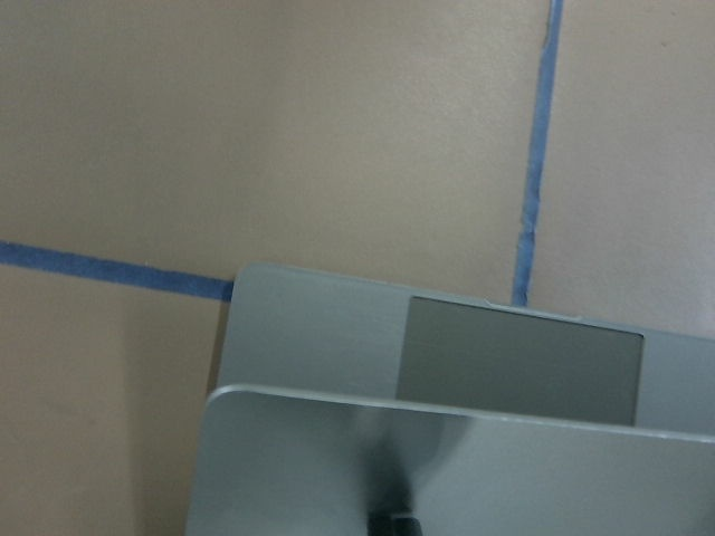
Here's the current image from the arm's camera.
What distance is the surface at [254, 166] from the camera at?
255 millimetres
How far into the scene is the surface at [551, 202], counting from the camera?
289 millimetres
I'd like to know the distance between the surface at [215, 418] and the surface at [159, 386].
85 millimetres
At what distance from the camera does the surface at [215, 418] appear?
169 millimetres
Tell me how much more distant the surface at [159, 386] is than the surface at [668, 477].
64 millimetres
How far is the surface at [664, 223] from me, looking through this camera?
304 millimetres
